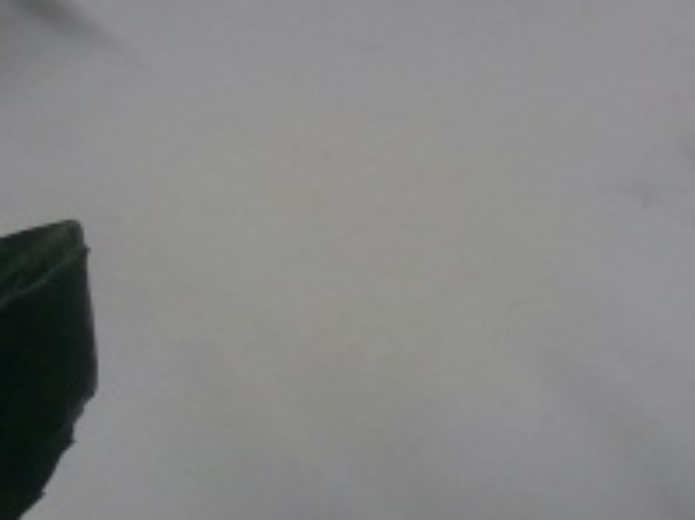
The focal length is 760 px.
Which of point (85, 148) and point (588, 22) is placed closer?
point (85, 148)

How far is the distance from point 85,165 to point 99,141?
1.6cm

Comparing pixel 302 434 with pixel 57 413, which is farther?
pixel 302 434

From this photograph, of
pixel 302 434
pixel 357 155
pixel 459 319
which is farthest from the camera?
pixel 357 155

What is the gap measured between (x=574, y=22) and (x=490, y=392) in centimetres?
22.4

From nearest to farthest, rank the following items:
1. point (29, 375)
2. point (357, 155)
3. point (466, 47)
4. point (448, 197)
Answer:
point (29, 375) < point (448, 197) < point (357, 155) < point (466, 47)

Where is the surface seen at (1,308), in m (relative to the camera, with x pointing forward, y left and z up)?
(0.072, 0.032, -0.004)

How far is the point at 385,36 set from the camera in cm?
36.0

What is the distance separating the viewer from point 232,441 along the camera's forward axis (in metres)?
0.21

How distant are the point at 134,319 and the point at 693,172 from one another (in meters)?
0.20

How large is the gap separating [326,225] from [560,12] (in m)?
0.19

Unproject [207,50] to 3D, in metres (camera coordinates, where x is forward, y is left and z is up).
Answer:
(0.361, 0.066, 0.100)

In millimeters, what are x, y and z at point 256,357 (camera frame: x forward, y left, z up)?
(228, 26, -29)

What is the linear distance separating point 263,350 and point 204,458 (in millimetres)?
37

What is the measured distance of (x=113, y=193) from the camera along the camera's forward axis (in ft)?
0.94

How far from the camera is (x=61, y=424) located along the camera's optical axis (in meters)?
0.08

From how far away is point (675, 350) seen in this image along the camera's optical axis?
21.9 centimetres

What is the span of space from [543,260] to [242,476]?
0.12 m

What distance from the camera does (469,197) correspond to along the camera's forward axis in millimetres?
274

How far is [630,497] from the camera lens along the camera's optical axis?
18.9cm

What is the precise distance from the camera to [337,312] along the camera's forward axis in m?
0.24

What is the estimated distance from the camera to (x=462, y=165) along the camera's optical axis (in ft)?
0.94

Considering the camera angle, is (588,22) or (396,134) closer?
(396,134)
